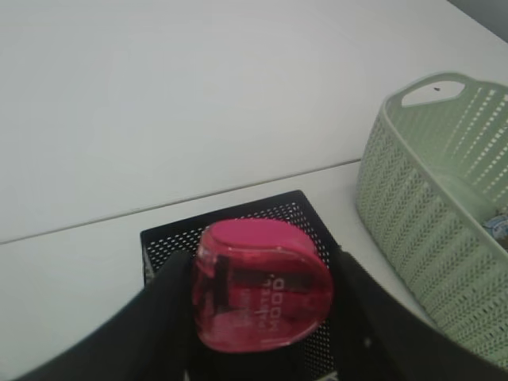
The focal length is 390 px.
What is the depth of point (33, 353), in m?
0.20
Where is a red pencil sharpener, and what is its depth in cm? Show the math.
Location: (263, 285)
Endpoints: (262, 219), (262, 350)
Size in the image = 350 - 219 = 131 px
Real size: about 3.6 cm
Distance from the camera = focal length * real size / size in the image = 390 * 3.6 / 131 = 10.7 cm
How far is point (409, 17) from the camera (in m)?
0.59
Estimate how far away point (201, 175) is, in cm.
30.9
